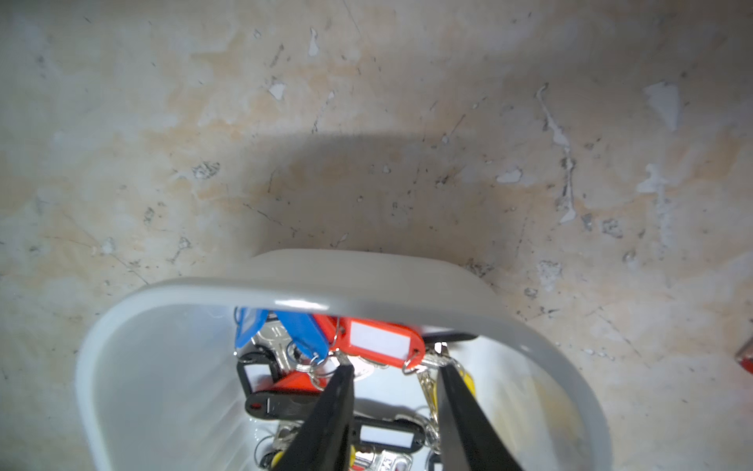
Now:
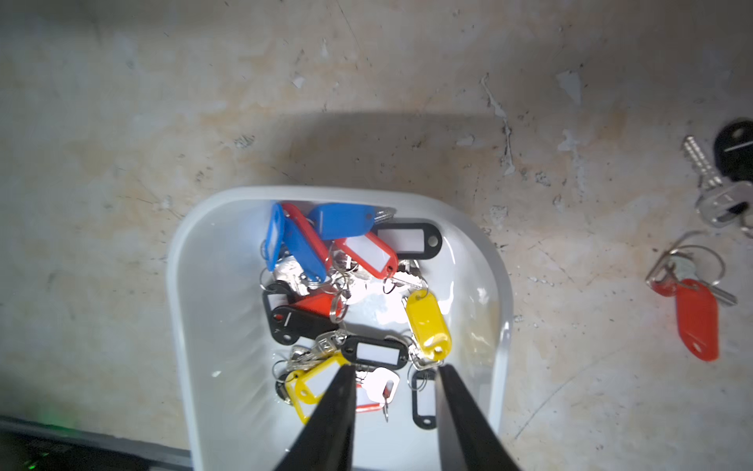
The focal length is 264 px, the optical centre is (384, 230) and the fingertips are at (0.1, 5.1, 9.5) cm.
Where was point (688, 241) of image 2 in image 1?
out of view
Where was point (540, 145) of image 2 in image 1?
[613, 184]
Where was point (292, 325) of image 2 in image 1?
[276, 411]
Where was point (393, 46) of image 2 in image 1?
[412, 41]
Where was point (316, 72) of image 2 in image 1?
[302, 77]
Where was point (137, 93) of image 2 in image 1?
[54, 102]
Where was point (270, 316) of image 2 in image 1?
[247, 400]
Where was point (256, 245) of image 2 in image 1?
[228, 309]
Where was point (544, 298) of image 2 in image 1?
[600, 374]
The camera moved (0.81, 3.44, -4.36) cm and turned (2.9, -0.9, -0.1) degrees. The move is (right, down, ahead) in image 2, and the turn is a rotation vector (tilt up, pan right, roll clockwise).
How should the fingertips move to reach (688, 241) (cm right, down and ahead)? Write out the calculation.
Same point in image 1: out of view, so can't triangulate
Estimated depth ≈ 15.7 cm
Right of the camera = (x − centre x) × depth ÷ focal length = (688 − 384) × 15.7 ÷ 264 = 18.1 cm
Down from the camera = (y − centre y) × depth ÷ focal length = (241 − 230) × 15.7 ÷ 264 = 0.7 cm
From the fingertips = (right, down, depth) − fingertips = (18.1, 0.7, 15.7) − (0.1, 5.1, 9.5) = (18.0, -4.4, 6.2) cm
Would the fingertips close on that exact spot? no
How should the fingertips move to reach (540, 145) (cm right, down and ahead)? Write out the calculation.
Same point in image 1: (613, 184)
Lens distortion: small
Corrected for the turn = (613, 184) rotated by (-2.9, 0.9, 0.1) degrees = (619, 198)
Shift in x = 619 − 540 = 79 px
Pixels from centre = 619 − 384 = 235 px
Depth = (focal length × move right − pixels from centre × move ahead) ÷ shift = (264 × 0.81 − 235 × (-4.36)) ÷ 79 = (213.84 − (-1024.6)) ÷ 79 = 1238.44 ÷ 79 = 15.7 cm
Right of the camera ≈ 9.3 cm
Down from the camera ≈ -4.7 cm
From the fingertips = (right, down, depth) − fingertips = (9.3, -4.7, 15.7) − (0.1, 5.1, 9.5) = (9.2, -9.8, 6.2) cm
Would the fingertips close on that exact spot? no
